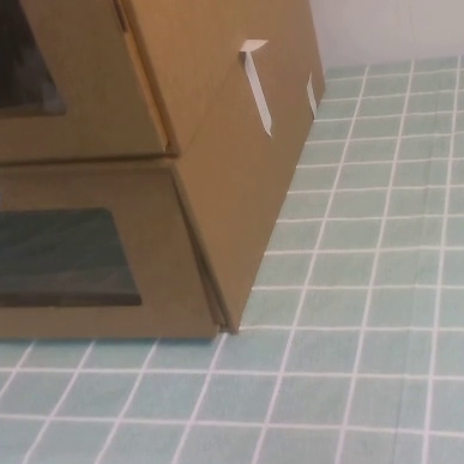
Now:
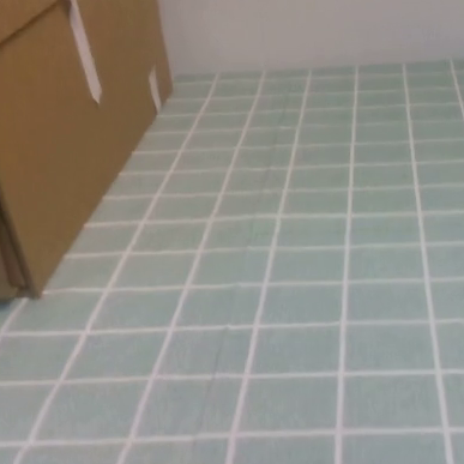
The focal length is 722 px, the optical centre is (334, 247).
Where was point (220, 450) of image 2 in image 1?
out of view
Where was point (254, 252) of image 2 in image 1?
[421, 290]
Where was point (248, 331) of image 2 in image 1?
[424, 382]
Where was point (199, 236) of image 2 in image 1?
[368, 270]
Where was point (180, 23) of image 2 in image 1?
[331, 18]
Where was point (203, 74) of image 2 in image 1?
[352, 66]
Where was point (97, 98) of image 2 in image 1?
[269, 131]
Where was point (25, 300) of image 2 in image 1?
[225, 335]
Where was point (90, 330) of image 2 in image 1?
[284, 372]
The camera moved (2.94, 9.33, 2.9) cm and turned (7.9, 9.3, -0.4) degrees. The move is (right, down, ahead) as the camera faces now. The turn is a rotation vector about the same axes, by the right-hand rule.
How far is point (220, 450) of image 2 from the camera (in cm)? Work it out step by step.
Same point in image 1: out of view, so can't triangulate
Estimated depth ≈ 32.0 cm
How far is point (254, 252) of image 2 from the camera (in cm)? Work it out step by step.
Same point in image 1: (421, 290)
Lens distortion: small
Without the rotation = (421, 290) rotated by (-7.9, -9.3, 0.4) degrees = (303, 391)
Disparity in y = 391 − 252 = 139 px
Pixels from centre = 391 − 247 = 144 px
Depth = (focal length × move down − pixels from centre × move ahead) / disparity = (722 × 9.33 − 144 × 2.9) / 139 = (6736.26 − 417.6) / 139 = 6318.66 / 139 = 45.5 cm
